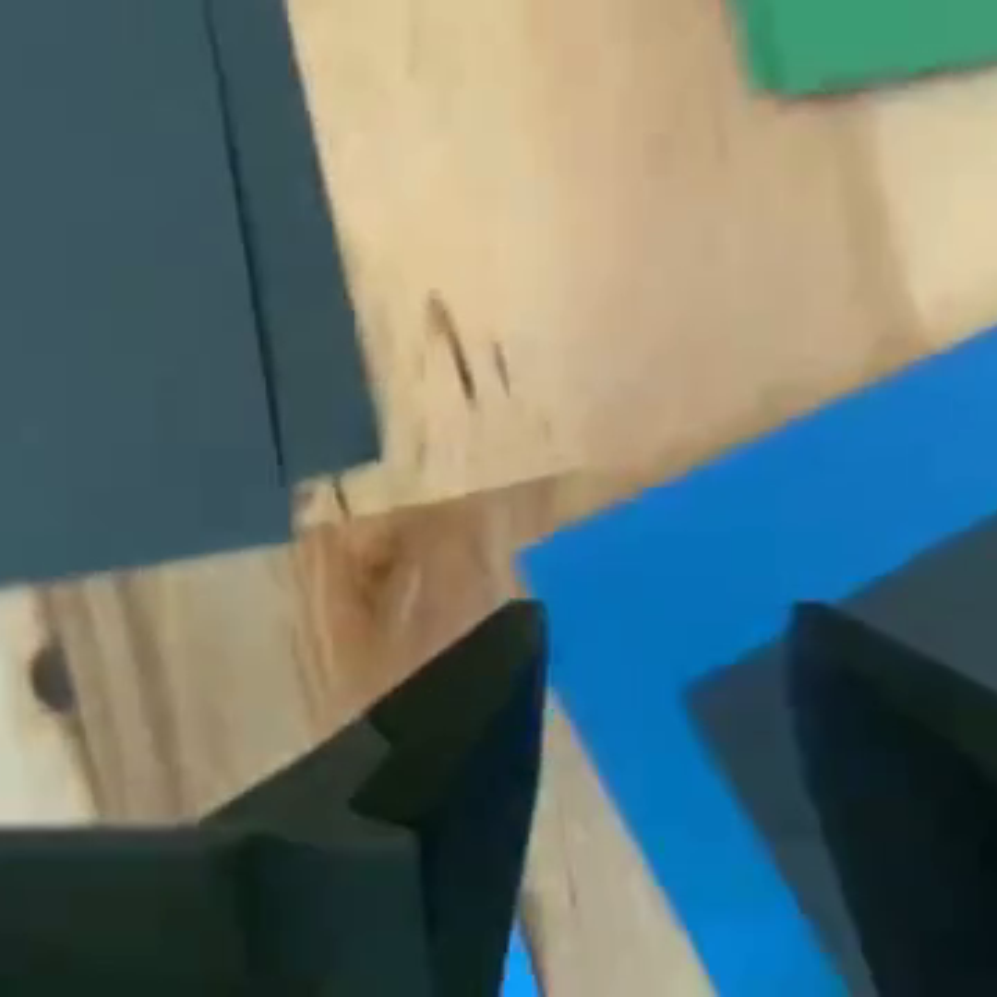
depth of the green sheet seen at (823, 42): 0.13 meters
three-part gripper move to the blue sheet seen at (668, 582): left by 0.00 meters, up by 0.00 meters and forward by 0.02 meters
jaw alignment to the green sheet seen at (823, 42): right by 0.02 meters and up by 0.07 meters
